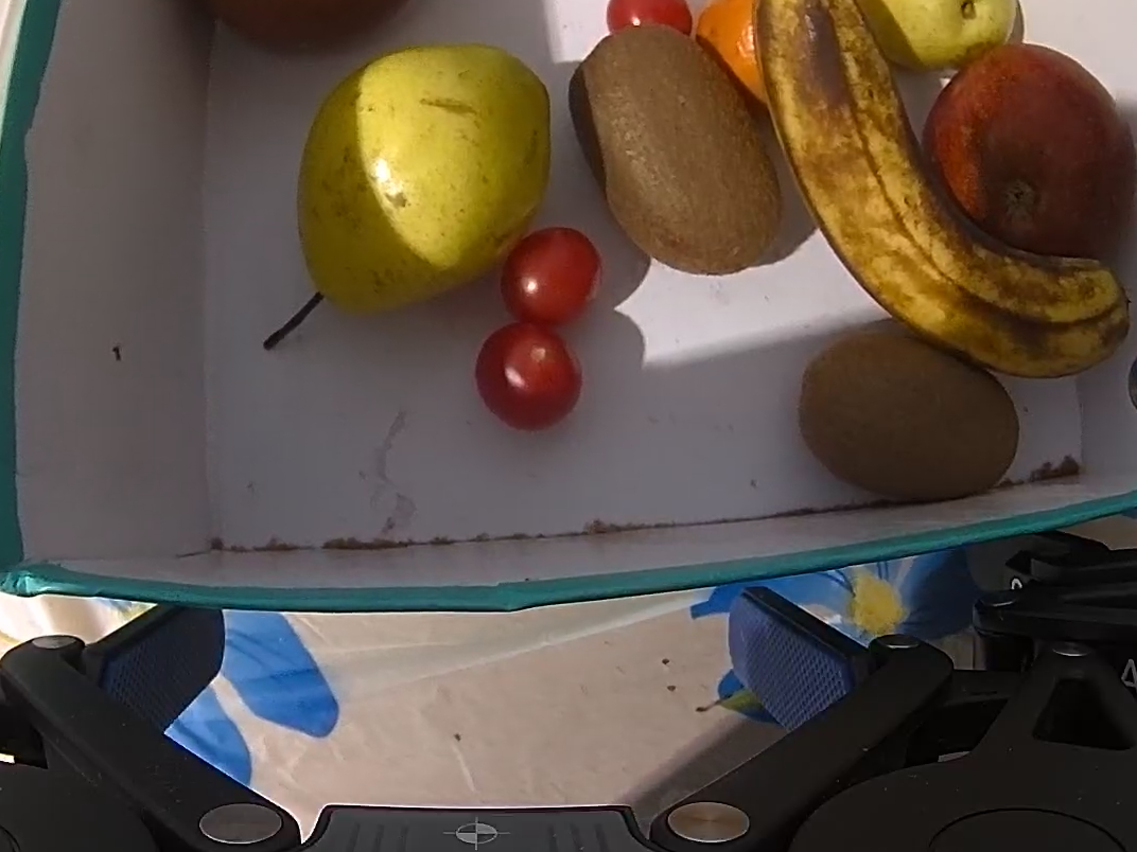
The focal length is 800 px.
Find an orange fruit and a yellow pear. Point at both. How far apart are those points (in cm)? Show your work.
Orange fruit: at (727, 20), depth ~ 19.6 cm
Yellow pear: at (426, 149), depth ~ 16.3 cm
Difference across the image ~ 9.7 cm
Depth difference = 19.6 - 16.3 = 3.3 cm
Distance = sqrt(difference across the image**2 + depth difference**2) = sqrt(9.7**2 + 3.3**2) = 10.2 cm
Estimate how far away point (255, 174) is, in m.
0.220
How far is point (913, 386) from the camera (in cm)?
18.2
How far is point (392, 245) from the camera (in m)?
0.173
